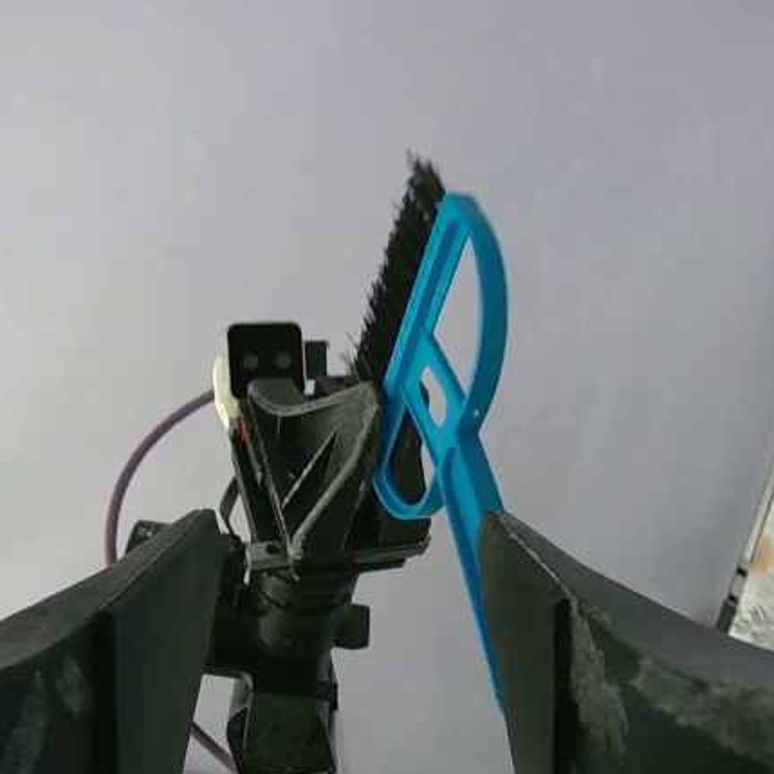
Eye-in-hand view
> gripper axis vs the brush seen at (423, 197): inside 0.014 meters?
no
